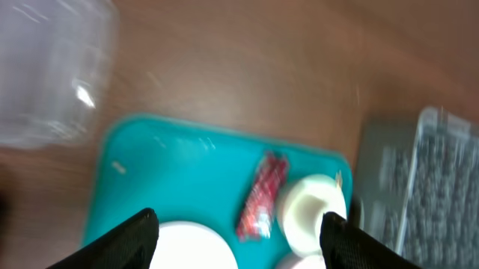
Sideways direction for the small white plate at (191, 247) to reach alignment with the gripper, in image terms: right.
The correct sideways move for the gripper to avoid the red shiny wrapper at (253, 229) is to the left.
